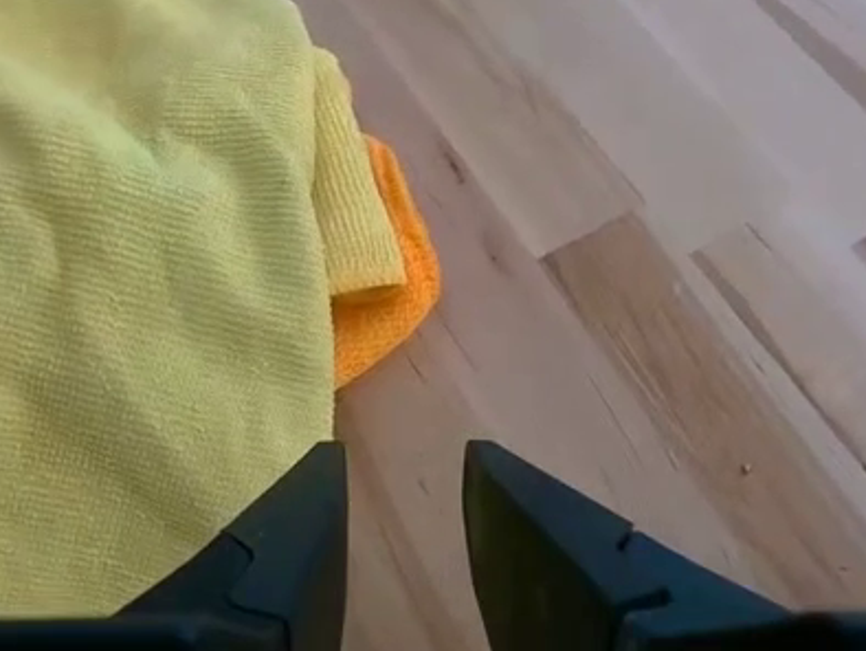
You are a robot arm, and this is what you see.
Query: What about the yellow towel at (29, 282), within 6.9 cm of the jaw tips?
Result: No.
